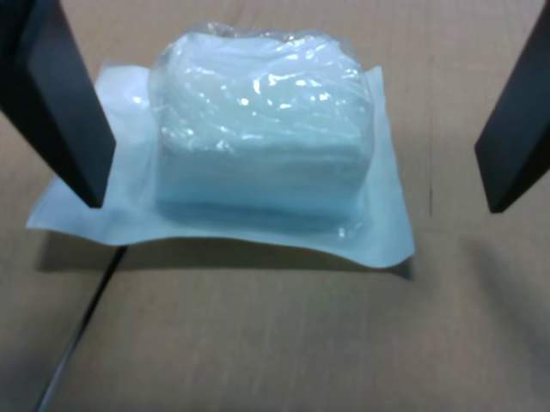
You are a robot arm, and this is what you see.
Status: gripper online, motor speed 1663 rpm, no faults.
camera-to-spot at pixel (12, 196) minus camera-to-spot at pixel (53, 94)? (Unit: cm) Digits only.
4.2
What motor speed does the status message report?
1663 rpm
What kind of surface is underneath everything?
A brown, cardboard-like surface
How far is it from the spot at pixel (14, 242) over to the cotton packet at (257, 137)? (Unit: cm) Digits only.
6.2
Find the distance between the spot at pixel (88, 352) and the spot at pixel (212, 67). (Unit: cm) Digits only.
7.0
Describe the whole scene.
A clear plastic package holding a white, block-shaped item sits on a brown surface that looks like cardboard. Two dark gripper fingers reach in from the left and right edges, and a thin dark line runs along the surface at the lower left.
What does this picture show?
It shows a sealed package with a soft-looking white block inside, lying on a brown surface between two dark gripper fingers.
